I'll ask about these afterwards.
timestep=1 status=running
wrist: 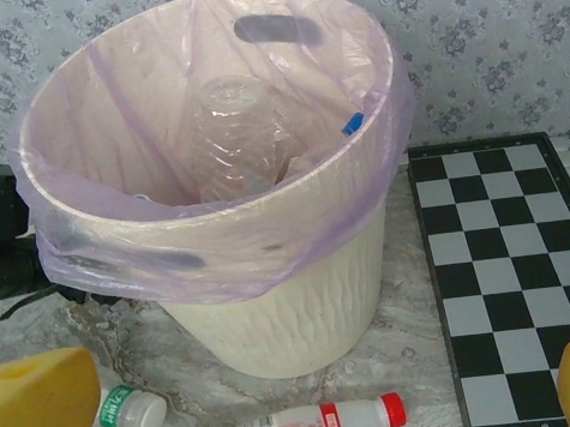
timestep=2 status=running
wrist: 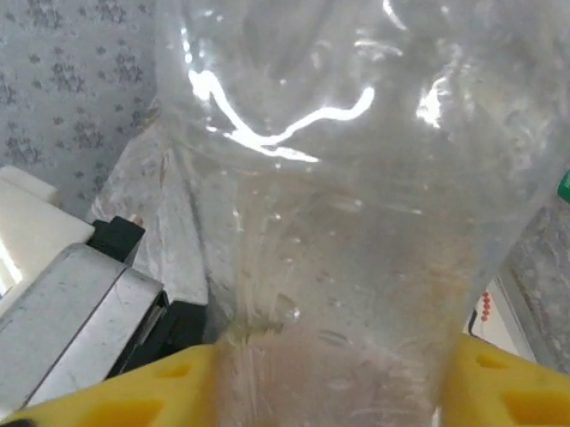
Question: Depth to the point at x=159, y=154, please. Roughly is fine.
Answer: 636 millimetres

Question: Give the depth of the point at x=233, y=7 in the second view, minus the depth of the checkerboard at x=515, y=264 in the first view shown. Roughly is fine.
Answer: -380 millimetres

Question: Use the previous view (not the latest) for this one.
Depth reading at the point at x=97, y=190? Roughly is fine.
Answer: 293 millimetres

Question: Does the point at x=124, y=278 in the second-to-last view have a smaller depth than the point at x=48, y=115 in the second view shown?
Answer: yep

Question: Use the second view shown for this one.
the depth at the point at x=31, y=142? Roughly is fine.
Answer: 662 millimetres

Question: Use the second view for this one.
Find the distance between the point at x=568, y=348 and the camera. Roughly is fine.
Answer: 286 millimetres

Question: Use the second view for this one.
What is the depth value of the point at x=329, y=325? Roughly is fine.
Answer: 62 millimetres

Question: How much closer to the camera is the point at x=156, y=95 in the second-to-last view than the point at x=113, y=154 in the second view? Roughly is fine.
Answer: 304 millimetres

